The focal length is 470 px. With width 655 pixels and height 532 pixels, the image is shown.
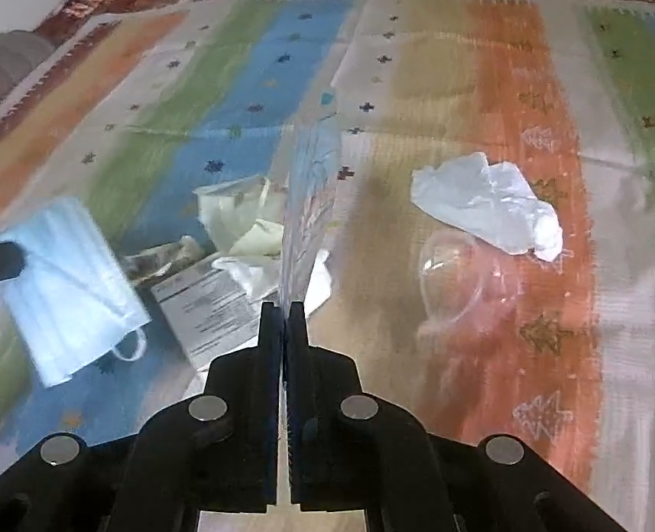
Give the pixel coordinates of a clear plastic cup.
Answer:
(466, 278)

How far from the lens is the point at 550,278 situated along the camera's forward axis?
0.347m

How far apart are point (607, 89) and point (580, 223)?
241 millimetres

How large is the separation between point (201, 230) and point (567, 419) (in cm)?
35.2

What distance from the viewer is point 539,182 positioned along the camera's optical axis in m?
0.402

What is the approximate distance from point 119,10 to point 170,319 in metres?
0.937

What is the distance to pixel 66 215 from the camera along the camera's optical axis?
0.231 meters

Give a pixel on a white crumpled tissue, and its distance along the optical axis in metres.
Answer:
[493, 202], 0.349 metres

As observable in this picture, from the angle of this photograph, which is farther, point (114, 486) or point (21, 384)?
point (21, 384)

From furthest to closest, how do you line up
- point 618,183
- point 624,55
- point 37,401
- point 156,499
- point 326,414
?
point 624,55, point 618,183, point 37,401, point 326,414, point 156,499

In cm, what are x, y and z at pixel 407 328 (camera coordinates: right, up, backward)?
(5.9, -4.6, -34.3)

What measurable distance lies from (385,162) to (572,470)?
32.0 cm

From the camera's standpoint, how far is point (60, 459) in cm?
6.5

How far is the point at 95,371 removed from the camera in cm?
35.2

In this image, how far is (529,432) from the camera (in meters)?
0.280

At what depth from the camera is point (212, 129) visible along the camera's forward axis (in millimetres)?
533

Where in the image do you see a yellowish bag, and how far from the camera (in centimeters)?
[241, 209], 38.9 centimeters

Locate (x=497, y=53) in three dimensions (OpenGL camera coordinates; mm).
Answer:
(230, 268, -543)

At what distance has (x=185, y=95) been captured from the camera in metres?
0.596

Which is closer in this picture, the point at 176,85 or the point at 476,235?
the point at 476,235
